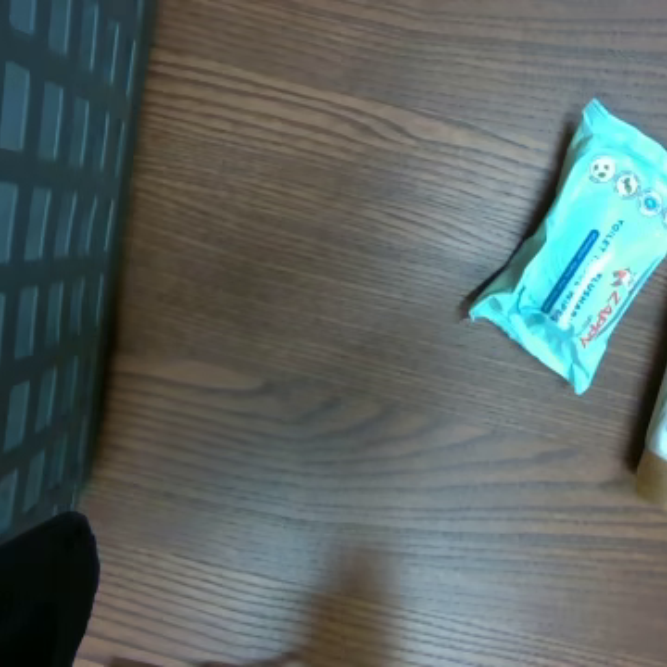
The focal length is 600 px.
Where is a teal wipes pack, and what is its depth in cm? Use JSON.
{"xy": [632, 197], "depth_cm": 30.3}
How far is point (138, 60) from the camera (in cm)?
29.1
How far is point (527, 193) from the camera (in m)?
0.332
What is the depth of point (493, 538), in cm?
36.4
